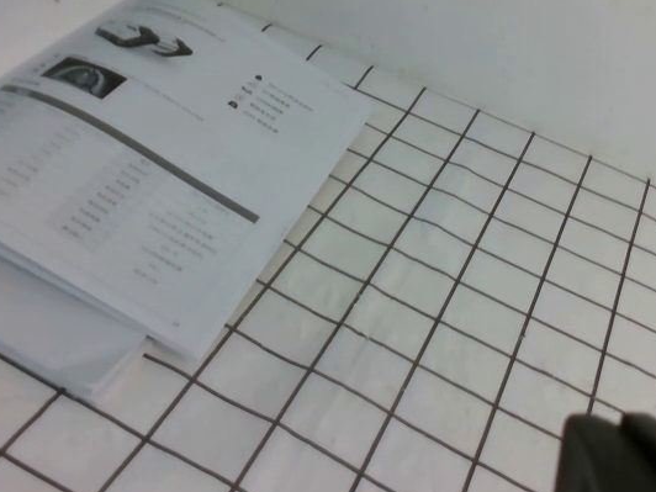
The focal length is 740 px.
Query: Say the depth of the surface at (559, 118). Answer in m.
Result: 0.616
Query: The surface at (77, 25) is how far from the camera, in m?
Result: 0.550
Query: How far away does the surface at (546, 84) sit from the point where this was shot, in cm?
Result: 60.2
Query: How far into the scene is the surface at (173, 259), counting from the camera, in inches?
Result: 16.4
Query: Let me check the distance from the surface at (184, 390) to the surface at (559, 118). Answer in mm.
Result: 398
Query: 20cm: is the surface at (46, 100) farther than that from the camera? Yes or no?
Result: yes
